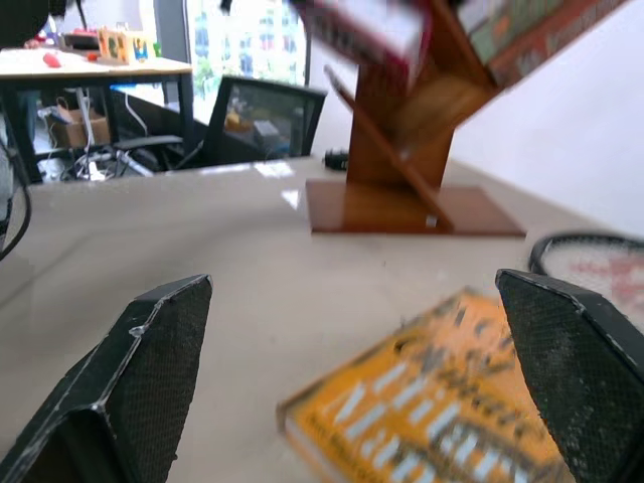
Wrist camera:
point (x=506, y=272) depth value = 100mm.
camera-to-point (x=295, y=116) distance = 1075mm.
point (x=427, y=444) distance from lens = 219mm.
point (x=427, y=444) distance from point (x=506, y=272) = 159mm.
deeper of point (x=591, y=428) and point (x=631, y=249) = Point (x=631, y=249).
